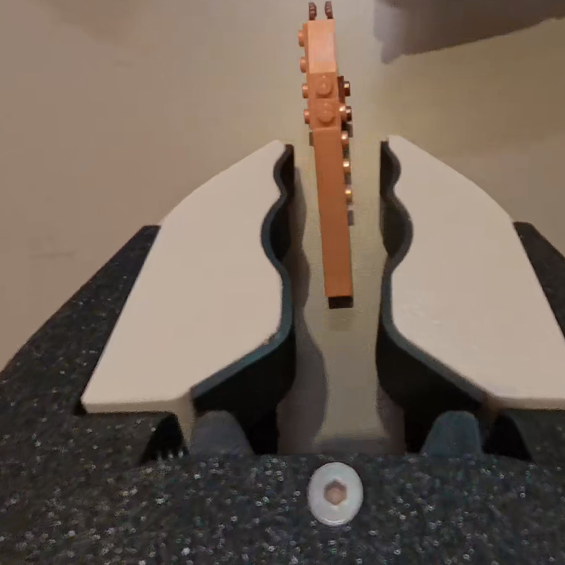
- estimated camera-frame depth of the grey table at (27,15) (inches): 6.6
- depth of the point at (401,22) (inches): 5.7
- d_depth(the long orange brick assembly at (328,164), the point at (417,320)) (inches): 2.1
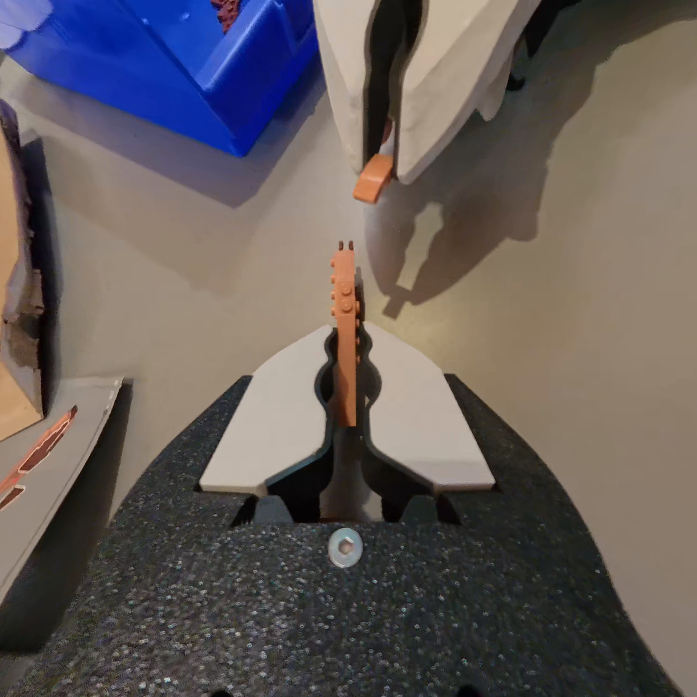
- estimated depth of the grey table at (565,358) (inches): 5.1
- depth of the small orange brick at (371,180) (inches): 3.6
